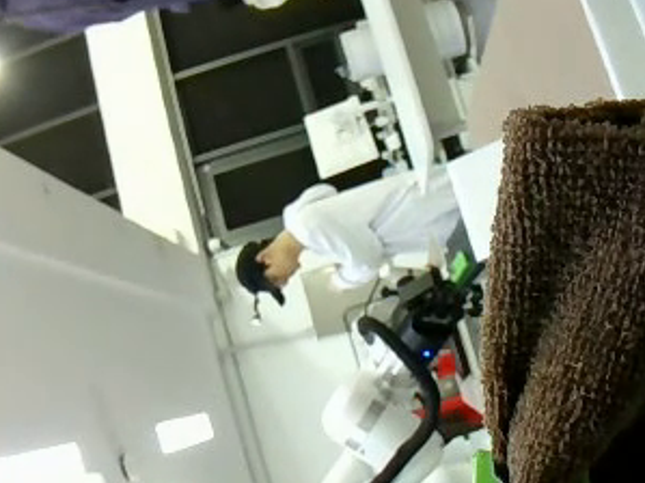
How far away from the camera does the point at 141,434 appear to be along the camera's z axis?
4015 mm

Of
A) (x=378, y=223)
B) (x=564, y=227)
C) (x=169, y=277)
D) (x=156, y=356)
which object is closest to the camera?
(x=564, y=227)

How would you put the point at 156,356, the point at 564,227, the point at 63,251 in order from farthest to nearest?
the point at 156,356, the point at 63,251, the point at 564,227

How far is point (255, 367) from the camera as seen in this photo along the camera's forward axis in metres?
5.899

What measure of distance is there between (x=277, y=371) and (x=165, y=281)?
1.205 meters

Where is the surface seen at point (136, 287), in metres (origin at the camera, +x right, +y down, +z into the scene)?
(-1.128, 0.275, 4.691)

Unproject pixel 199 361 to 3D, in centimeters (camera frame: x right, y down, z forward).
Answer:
(-86.4, 82.9, 541.5)

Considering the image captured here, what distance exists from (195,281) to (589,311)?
592.3cm

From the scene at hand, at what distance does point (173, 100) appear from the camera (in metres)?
5.949

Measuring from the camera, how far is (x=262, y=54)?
6077mm

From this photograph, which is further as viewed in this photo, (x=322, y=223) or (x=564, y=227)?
(x=322, y=223)

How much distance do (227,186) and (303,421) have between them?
187.9 cm

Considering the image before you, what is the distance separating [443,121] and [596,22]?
5.027 feet

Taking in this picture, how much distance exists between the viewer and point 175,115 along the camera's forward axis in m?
5.950

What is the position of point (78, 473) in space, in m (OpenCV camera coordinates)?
(-1.060, 0.986, 3.189)

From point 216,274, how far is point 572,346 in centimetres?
594.4

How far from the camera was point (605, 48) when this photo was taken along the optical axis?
0.439 meters

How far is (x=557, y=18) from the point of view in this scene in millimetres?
594

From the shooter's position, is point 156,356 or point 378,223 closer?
point 378,223

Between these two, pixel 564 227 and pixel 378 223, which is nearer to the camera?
pixel 564 227

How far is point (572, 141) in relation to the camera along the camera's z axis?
109 millimetres

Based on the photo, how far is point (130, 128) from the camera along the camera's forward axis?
584.7 centimetres
